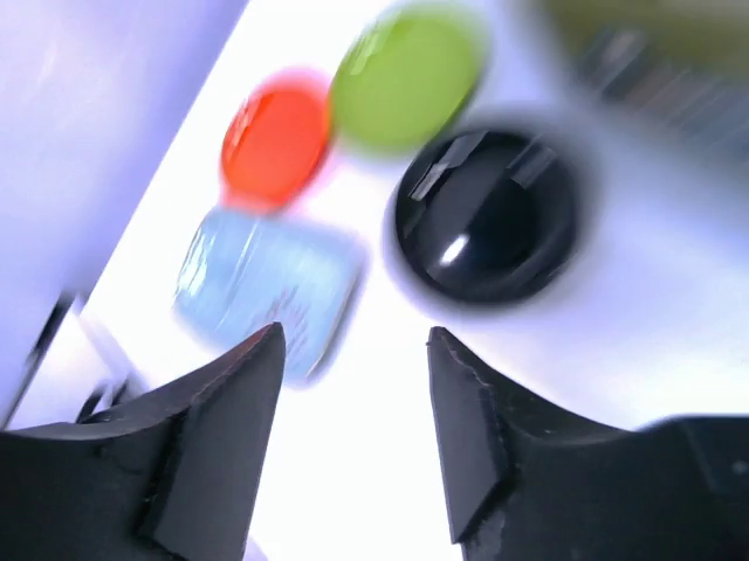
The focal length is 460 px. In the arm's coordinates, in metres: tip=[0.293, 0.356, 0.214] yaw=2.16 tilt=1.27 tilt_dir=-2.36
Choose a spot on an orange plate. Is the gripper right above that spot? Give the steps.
Orange plate: at (276, 134)
Spot straight below the gripper: (515, 393)
Gap right in the picture ≈ -0.220 m
Gap up in the picture ≈ 0.275 m
Picture right, in the arm's axes = (cos(yaw), sin(yaw)) = (cos(2.16), sin(2.16)) = (-0.556, 0.831)
Picture up, in the arm's axes = (-sin(yaw), cos(yaw)) = (-0.831, -0.556)
Move = gap right · picture right + gap up · picture up = -0.220 · (-0.556, 0.831) + 0.275 · (-0.831, -0.556) = (-0.106, -0.336) m
Target = tip + move = (0.293, 0.356) + (-0.106, -0.336) = (0.187, 0.020) m
Length of the move = √((-0.106)² + (-0.336)²) = 0.352 m
Lined up (within 0.02 m)? 0.352 ≥ 0.02, so no
